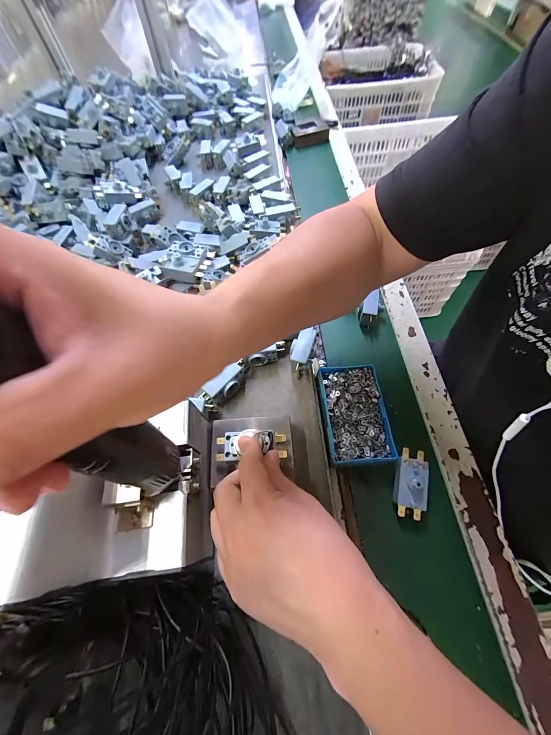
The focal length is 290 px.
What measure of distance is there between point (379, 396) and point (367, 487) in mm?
102

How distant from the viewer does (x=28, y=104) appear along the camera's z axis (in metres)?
0.488

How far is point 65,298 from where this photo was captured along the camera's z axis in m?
0.086

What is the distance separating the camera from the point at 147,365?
92 mm

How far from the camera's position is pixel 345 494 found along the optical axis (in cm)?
31.0

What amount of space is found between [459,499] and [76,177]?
28.44 inches

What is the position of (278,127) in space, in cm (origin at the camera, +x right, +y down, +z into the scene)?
(0.7, -53.0, 63.7)

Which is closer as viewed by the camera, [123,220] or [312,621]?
[312,621]

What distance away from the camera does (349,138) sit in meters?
0.918

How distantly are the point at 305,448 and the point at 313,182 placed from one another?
562 mm

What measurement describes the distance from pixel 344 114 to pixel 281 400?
1.362m

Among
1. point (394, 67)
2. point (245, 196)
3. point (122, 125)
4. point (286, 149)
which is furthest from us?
point (394, 67)

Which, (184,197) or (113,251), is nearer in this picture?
(113,251)

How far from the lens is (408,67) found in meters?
1.152

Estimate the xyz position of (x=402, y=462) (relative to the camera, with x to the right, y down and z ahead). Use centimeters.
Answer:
(13.4, 10.0, 30.3)

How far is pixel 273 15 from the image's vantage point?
1130 mm

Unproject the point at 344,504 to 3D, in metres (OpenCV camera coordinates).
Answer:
(0.073, 0.145, 0.305)

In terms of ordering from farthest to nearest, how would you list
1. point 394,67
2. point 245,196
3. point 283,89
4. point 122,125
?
1. point 394,67
2. point 283,89
3. point 122,125
4. point 245,196

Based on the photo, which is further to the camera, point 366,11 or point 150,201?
point 366,11

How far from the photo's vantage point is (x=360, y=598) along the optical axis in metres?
0.156

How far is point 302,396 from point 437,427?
161mm

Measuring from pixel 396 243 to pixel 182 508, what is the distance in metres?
0.282

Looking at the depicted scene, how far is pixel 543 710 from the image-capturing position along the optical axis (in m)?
0.241
